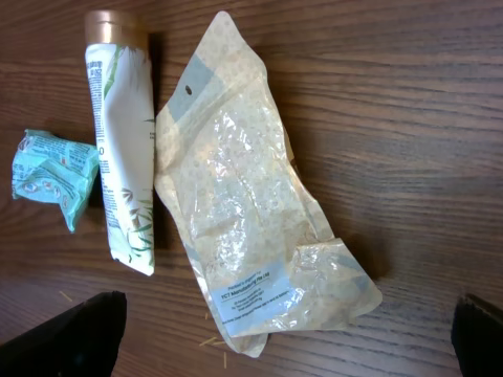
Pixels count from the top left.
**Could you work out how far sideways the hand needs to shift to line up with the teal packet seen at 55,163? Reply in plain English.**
The left/right displacement of the teal packet seen at 55,163 relative to the tool tip is 8.9 inches left.

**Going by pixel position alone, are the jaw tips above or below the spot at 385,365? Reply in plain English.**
In the 2D image, the jaw tips are above the spot at 385,365.

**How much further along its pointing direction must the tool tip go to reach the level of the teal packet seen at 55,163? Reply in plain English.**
Projected onto the approach axis, the distance from the fingertips to the teal packet seen at 55,163 comes to 9.2 inches.

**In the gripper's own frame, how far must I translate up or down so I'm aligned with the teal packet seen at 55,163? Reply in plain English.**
The up/down move of the end effector in its own frame that lines it up with the teal packet seen at 55,163 is 1.7 inches down.

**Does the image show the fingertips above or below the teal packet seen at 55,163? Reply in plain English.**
The fingertips appear below the teal packet seen at 55,163 in the image.

